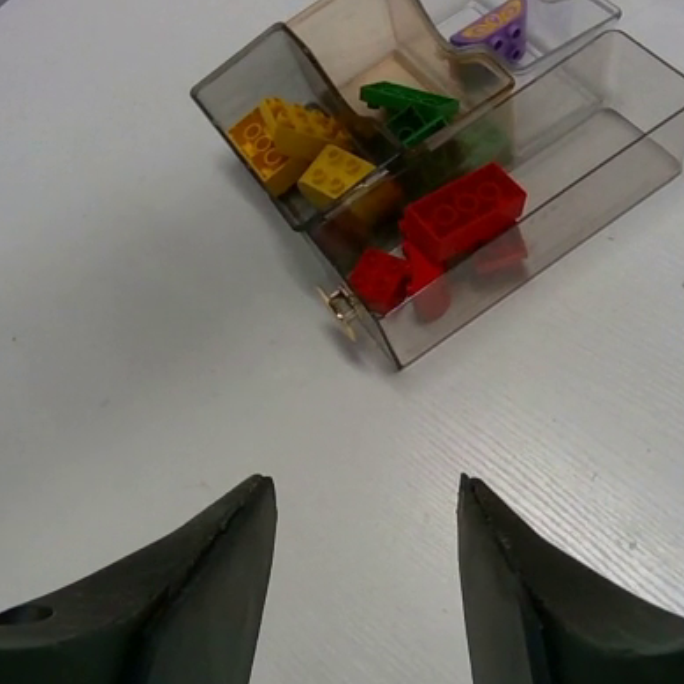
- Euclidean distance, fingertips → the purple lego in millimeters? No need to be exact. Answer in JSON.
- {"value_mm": 429}
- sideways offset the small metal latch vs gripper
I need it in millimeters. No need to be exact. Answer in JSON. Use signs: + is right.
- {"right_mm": -26}
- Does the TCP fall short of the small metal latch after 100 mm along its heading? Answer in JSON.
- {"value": true}
